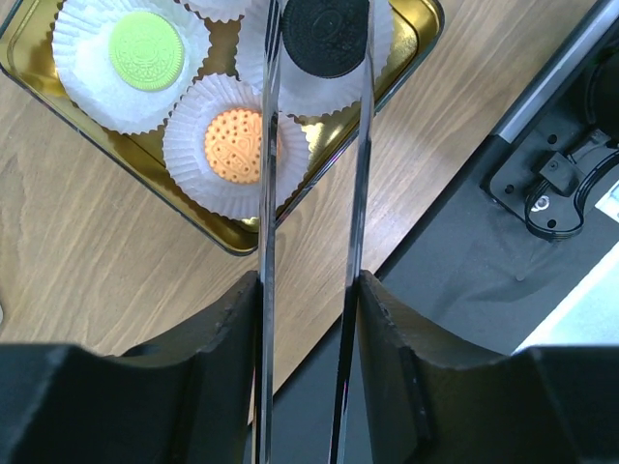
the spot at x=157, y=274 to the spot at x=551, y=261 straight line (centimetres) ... 28.2
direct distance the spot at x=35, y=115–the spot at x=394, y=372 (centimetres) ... 28.2
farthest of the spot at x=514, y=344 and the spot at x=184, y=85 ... spot at x=514, y=344
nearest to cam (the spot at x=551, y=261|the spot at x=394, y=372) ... spot at x=394, y=372
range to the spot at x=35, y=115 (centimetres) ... 24.7
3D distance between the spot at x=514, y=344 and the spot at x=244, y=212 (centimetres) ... 22.0
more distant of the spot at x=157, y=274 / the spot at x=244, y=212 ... spot at x=157, y=274
